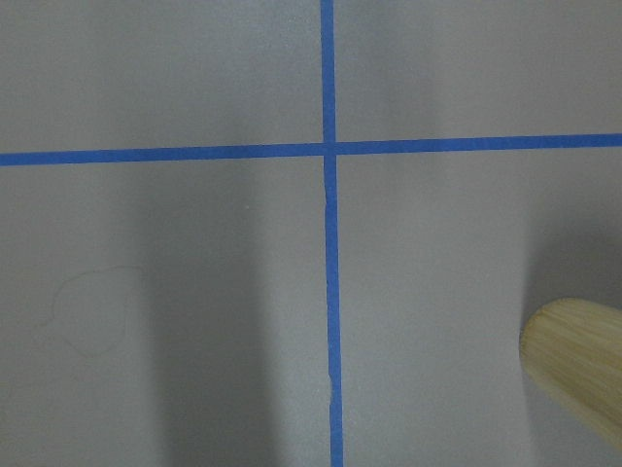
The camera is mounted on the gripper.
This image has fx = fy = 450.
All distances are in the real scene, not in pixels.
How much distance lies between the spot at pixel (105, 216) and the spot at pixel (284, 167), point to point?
5.9 inches

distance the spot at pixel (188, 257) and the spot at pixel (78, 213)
3.8 inches

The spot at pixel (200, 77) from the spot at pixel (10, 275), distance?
8.8 inches

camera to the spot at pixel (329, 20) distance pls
13.8 inches

